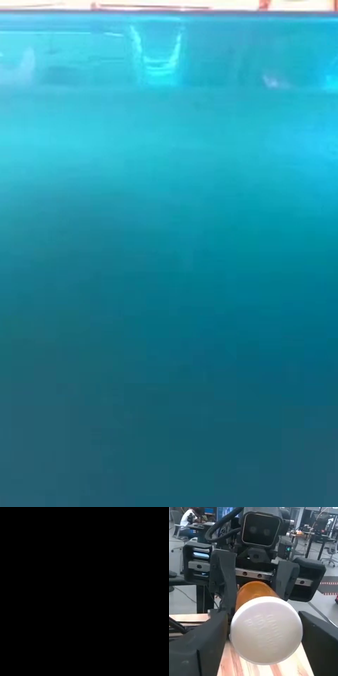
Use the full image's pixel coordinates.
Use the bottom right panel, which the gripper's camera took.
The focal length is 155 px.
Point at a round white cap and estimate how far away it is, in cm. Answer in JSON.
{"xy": [266, 629], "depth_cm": 9.4}
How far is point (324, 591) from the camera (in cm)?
307.8
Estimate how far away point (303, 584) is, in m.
0.23
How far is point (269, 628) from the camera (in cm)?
9.4
